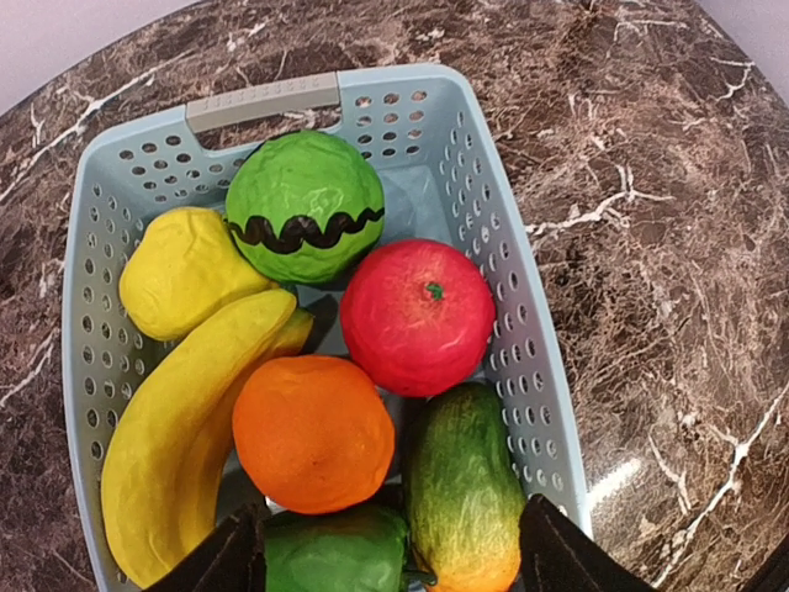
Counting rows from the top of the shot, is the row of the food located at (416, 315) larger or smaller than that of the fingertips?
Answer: smaller
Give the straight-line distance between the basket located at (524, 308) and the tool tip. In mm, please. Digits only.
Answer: 113
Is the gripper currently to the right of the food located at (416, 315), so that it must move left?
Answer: no
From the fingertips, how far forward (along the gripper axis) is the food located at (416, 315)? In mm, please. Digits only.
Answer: 94
